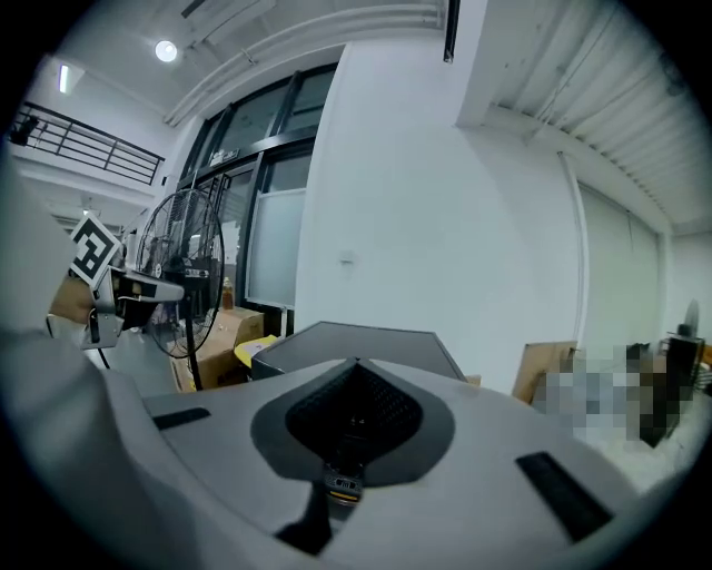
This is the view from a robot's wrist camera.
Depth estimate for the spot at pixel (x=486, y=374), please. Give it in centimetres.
96.5 centimetres.
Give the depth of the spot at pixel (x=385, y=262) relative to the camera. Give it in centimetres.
110.3 centimetres.
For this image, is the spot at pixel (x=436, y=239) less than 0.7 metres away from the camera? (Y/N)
N.
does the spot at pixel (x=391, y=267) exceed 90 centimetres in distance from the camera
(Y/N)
Y.
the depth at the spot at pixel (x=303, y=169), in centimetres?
168.7 centimetres.
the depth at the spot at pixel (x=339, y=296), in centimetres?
116.5 centimetres.
